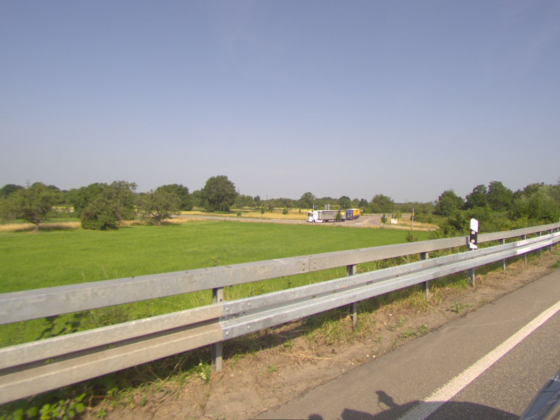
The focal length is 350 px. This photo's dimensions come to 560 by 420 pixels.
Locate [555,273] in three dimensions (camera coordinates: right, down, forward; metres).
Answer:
(6.22, 1.39, 7.82)

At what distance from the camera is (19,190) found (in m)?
62.1

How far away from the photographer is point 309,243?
58.9m

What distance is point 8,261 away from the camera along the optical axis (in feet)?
117

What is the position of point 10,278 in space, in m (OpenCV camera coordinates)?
(-21.60, 5.29, 28.05)

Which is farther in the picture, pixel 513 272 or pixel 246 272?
pixel 246 272

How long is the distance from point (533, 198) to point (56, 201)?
258 feet

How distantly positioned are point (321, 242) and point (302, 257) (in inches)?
810

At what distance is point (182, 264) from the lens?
37015 millimetres

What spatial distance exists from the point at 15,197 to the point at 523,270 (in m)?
75.4

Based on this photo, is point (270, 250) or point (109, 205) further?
point (109, 205)

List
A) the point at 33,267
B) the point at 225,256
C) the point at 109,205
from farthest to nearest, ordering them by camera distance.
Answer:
the point at 109,205
the point at 225,256
the point at 33,267

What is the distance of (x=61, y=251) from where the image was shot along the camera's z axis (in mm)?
43035

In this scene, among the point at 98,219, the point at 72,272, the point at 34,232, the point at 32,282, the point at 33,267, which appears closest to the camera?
the point at 32,282

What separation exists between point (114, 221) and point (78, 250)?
35106 millimetres

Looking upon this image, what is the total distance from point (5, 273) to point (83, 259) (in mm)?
8139

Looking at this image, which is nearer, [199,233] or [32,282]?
[32,282]

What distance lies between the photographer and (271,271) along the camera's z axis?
34.8 m

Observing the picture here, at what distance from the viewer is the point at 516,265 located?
29.7 feet

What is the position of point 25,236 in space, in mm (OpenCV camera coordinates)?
(-41892, 4113, 57586)

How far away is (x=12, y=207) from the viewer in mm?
60230

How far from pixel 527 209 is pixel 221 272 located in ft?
122

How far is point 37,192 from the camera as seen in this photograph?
6480cm
